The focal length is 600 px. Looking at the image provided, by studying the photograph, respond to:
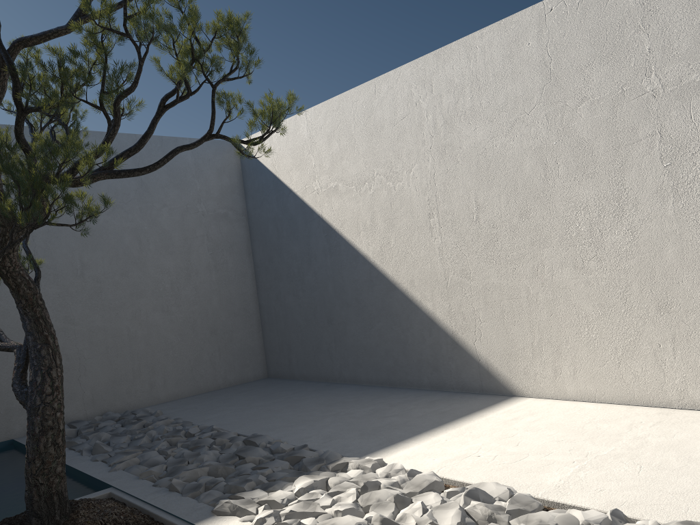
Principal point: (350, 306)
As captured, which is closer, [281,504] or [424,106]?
[281,504]

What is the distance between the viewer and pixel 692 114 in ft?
11.5

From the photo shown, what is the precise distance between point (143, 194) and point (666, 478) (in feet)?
17.4

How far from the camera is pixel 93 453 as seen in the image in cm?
440

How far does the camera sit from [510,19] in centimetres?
428

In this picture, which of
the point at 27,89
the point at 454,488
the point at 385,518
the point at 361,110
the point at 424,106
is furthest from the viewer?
the point at 361,110

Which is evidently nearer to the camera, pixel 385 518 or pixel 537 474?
pixel 385 518

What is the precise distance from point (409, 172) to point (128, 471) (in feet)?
10.4

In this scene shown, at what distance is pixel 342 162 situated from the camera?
18.8 feet

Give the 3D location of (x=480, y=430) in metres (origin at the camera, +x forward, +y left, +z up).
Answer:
(3.81, -0.82, -0.78)

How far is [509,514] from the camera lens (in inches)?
98.0

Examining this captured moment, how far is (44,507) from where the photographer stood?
269 centimetres

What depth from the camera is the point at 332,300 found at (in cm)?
606

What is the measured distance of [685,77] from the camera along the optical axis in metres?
3.52

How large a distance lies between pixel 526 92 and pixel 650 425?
2375 millimetres

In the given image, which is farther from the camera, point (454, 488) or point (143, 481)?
point (143, 481)

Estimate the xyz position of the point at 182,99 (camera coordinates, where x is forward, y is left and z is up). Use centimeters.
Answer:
(242, 67, 83)

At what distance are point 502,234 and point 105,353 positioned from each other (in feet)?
12.7

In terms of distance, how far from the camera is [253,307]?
6998mm

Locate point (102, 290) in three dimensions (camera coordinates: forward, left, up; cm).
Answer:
(585, 240, 15)

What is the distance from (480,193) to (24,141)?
3207 mm

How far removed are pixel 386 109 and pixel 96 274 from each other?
315 centimetres

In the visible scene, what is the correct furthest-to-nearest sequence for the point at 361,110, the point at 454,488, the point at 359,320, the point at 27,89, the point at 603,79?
the point at 359,320 > the point at 361,110 > the point at 603,79 > the point at 27,89 > the point at 454,488
